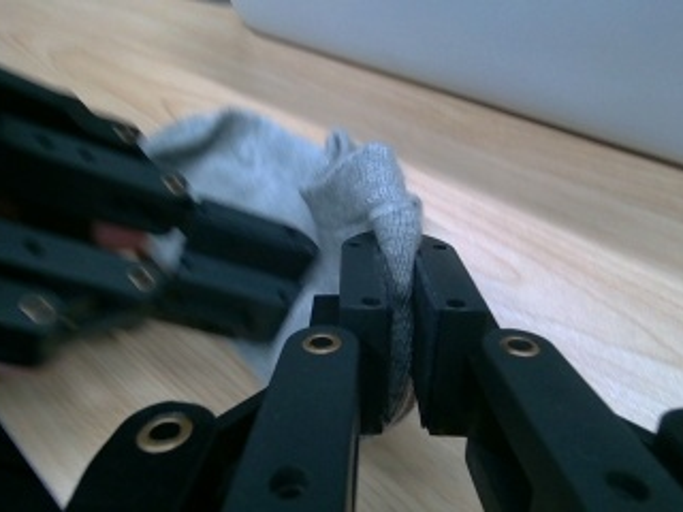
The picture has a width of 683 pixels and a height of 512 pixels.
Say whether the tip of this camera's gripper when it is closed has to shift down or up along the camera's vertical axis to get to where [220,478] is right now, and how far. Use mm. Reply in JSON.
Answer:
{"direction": "down", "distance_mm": 21}

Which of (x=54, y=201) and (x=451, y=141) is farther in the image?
(x=451, y=141)

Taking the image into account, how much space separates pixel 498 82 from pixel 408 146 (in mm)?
43

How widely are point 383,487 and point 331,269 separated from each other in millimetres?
60

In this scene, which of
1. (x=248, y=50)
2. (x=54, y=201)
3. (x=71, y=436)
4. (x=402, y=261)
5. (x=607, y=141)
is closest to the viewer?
(x=402, y=261)

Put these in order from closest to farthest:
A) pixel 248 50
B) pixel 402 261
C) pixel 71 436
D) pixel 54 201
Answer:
pixel 402 261 < pixel 54 201 < pixel 71 436 < pixel 248 50

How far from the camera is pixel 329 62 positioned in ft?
0.788

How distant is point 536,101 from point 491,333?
13.8 cm

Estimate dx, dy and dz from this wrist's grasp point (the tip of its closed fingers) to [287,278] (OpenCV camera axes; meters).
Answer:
(-0.028, 0.000, 0.021)

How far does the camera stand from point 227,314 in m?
0.112

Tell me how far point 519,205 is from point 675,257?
1.99 inches

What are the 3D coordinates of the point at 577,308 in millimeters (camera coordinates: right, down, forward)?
(72, 16, 139)

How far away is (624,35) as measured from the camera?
0.138m

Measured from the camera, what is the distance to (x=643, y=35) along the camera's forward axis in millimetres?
134

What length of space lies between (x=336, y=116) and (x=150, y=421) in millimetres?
180

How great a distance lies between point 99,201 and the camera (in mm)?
118

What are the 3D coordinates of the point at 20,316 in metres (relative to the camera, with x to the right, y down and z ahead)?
(-0.068, 0.013, 0.100)

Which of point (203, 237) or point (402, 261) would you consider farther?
point (203, 237)

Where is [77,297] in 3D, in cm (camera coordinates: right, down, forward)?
(-5.3, 0.8, 9.4)

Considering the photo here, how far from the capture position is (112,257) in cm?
9.9

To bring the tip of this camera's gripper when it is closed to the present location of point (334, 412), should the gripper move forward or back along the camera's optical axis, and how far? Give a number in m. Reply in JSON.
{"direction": "back", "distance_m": 0.059}

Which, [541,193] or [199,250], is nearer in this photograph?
[199,250]

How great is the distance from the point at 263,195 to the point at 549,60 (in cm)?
11.4

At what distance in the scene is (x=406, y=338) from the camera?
91 millimetres

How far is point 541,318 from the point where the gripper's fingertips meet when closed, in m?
0.057

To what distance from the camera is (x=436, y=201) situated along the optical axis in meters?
0.174

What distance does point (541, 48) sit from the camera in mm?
159
